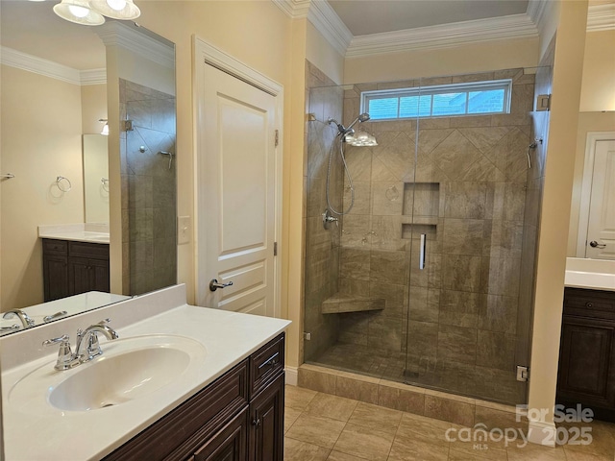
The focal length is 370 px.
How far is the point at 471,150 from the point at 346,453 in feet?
8.01

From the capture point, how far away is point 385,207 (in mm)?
3271

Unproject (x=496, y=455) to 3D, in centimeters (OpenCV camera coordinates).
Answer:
(108, 129, 214)

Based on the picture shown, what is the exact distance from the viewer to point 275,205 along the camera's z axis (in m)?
2.69

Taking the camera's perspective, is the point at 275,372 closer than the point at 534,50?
Yes

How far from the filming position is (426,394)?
2.52 metres

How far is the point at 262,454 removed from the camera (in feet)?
5.01

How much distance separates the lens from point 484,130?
120 inches

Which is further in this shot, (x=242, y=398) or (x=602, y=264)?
(x=602, y=264)

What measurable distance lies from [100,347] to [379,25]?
10.2 feet

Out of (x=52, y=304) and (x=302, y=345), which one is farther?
(x=302, y=345)

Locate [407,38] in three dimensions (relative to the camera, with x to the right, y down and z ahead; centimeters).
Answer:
(88, -167, 327)

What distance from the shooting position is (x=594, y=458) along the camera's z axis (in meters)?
2.13

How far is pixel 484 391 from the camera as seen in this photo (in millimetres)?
2566

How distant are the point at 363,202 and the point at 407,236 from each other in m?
0.49

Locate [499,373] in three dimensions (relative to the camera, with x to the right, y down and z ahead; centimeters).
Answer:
(145, 108, 283)

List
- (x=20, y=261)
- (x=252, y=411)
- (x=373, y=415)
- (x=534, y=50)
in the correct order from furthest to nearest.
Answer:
(x=534, y=50) → (x=373, y=415) → (x=252, y=411) → (x=20, y=261)

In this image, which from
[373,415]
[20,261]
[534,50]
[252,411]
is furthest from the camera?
[534,50]

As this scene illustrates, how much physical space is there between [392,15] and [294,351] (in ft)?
8.99

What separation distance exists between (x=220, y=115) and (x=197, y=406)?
1.51m

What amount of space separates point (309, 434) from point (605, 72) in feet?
10.6

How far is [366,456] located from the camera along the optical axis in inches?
82.7

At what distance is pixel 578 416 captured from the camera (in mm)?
2484
